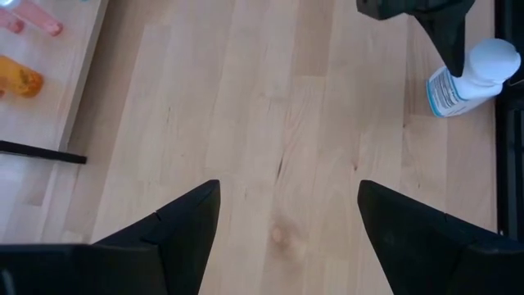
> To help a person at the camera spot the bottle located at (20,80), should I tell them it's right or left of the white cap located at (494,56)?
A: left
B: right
A
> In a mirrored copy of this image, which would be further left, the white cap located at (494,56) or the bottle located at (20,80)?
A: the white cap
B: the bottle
A
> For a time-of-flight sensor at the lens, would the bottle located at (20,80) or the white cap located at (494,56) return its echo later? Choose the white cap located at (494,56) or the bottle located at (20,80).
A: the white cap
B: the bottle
B
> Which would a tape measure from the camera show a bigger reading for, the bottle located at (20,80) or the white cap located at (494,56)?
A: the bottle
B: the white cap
A
